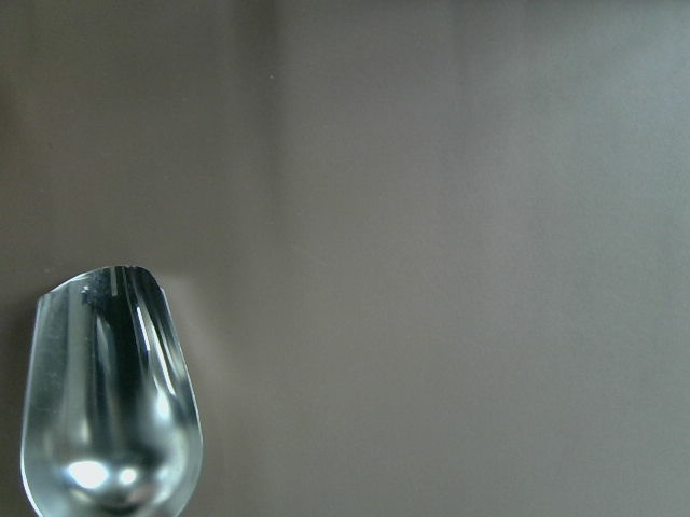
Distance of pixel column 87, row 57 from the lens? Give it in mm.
Close to 277 mm.
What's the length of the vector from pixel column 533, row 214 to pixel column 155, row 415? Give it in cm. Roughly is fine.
~24 cm
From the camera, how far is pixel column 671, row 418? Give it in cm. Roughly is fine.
Approximately 31 cm.
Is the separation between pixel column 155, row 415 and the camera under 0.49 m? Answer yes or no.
yes
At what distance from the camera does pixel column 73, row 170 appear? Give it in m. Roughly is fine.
0.28 m, roughly.
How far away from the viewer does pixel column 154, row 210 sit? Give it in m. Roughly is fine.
Around 0.29 m.
